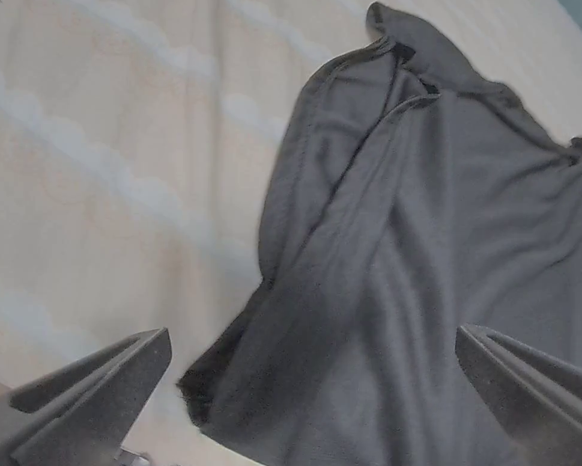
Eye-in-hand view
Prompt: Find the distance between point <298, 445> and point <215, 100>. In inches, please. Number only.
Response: 7.1

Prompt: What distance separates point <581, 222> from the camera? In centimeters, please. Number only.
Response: 30.4

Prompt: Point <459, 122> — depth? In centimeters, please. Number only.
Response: 23.0

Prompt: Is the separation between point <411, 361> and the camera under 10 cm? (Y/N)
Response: N

